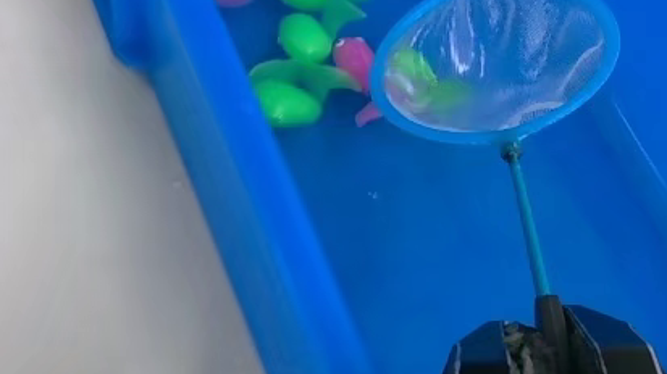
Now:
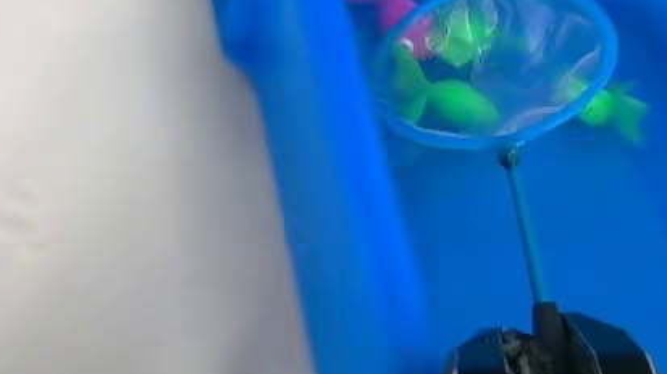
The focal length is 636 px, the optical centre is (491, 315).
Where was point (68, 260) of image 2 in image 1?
[26, 296]
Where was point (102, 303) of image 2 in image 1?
[65, 329]
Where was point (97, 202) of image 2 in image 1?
[43, 240]
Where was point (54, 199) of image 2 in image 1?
[2, 243]
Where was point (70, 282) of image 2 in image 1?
[32, 315]
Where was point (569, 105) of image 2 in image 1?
moved
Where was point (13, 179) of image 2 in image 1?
out of view
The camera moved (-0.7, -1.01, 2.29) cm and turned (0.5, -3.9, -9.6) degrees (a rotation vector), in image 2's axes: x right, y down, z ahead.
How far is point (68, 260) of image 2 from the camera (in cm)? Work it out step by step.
In image 1: (26, 296)
Lens distortion: too large to triangulate
Depth ≈ 16.0 cm
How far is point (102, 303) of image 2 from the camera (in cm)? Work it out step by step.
In image 1: (65, 329)
Lens distortion: small
With the camera's turn undone = (65, 329) rotated by (-0.5, 3.9, 9.6) degrees = (128, 269)
Parallax in y = 269 - 303 = -34 px
Pixels from centre = 269 - 315 = -46 px
Depth = (focal length * move down - pixels from centre * move ahead) / parallax = (636 * (-1.01) - (-46) * 2.29) / (-34) = (-642.36 - (-105.34)) / (-34) = -537.02 / (-34) = 15.8 cm
